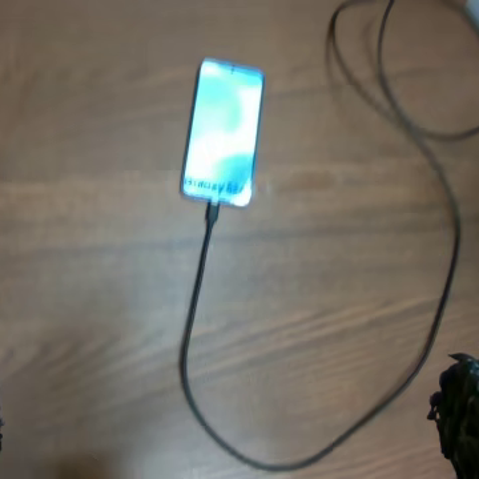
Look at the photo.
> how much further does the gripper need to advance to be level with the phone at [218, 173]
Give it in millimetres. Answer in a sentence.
The along-axis distance from the fingertips to the phone works out to 376 millimetres.
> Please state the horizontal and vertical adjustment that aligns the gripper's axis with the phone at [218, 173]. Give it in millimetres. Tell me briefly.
Shift 13 millimetres right and 68 millimetres down.
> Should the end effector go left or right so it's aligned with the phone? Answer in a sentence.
To grasp the phone, the jaws have to slide right.
